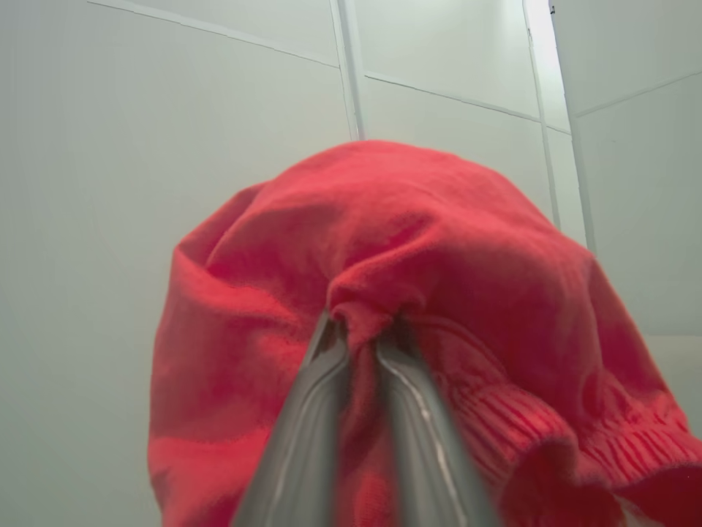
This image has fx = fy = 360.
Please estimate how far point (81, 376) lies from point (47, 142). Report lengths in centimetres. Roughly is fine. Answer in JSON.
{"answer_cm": 33}
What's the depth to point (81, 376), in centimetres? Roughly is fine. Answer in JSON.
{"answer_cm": 51}
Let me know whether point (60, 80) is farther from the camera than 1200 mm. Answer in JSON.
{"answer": false}
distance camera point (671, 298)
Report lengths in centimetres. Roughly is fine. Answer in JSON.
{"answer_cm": 109}
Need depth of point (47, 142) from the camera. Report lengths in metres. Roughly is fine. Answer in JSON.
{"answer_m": 0.50}
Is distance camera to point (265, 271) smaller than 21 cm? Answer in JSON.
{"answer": true}
